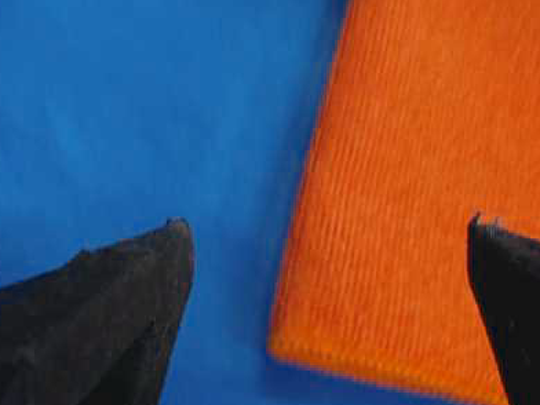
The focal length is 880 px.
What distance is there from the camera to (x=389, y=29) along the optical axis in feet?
0.861

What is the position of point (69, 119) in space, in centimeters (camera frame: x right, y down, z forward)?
(-6.0, -2.5, 26.3)

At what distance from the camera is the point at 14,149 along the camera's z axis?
259 millimetres

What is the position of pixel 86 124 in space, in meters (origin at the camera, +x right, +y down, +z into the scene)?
(-0.055, -0.023, 0.262)

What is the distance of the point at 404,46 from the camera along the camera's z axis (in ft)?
0.858

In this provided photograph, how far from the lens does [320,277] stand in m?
0.239

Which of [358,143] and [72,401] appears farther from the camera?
[358,143]

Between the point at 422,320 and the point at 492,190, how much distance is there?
0.150 feet

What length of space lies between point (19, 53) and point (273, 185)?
8.9 centimetres

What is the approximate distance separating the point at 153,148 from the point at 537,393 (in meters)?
0.155

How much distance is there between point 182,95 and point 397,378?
0.105m

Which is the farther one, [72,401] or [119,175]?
[119,175]

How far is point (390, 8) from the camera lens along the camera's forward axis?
0.867ft

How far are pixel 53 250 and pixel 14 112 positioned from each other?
45mm

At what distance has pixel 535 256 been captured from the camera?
13.3 cm

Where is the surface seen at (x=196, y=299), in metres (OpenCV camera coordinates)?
(-0.021, 0.027, 0.245)

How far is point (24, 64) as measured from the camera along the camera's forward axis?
0.884 ft

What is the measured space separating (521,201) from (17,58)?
157mm

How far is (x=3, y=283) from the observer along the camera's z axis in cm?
24.6

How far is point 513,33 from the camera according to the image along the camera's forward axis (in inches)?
10.45
